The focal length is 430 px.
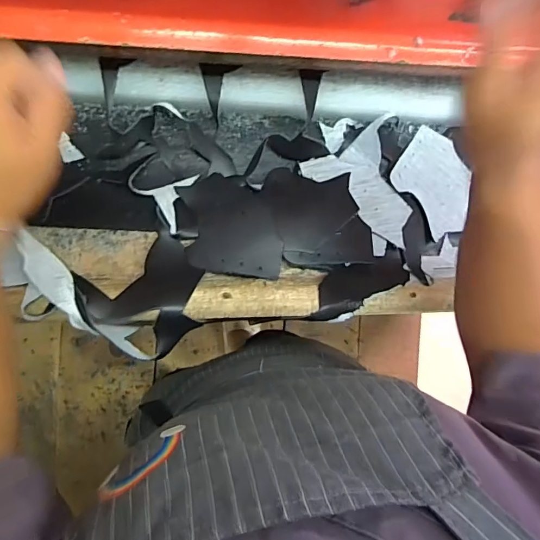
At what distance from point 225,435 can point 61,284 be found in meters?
0.237

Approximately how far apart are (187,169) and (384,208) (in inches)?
9.08

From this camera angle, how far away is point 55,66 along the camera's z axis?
0.904 ft

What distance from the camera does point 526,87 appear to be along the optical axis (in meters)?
0.249

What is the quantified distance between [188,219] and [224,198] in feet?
0.151

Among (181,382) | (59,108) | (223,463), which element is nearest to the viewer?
(223,463)

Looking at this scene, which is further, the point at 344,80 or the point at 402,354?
the point at 402,354

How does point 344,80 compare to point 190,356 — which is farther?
point 190,356

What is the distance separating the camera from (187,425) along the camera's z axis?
0.952 ft

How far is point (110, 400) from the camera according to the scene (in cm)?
127.6

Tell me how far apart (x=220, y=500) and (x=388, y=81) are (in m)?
0.454

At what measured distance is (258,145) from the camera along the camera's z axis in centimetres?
50.4

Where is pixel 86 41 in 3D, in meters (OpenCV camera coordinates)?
(-0.166, -0.207, 0.393)

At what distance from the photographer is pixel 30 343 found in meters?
1.272

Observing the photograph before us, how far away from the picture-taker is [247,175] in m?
0.496

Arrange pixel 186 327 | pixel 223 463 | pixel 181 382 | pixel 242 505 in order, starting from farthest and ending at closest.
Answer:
pixel 181 382, pixel 186 327, pixel 223 463, pixel 242 505

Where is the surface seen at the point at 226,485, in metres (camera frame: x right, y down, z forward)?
(-0.024, 0.116, 0.234)

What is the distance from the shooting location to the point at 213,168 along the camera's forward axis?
49.3cm

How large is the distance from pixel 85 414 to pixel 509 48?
1.329m

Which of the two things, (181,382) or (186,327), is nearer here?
(186,327)

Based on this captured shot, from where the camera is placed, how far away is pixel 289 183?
0.490 meters

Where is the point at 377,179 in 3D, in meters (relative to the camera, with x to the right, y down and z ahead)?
(0.125, -0.106, 0.507)

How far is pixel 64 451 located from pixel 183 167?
1.080 metres
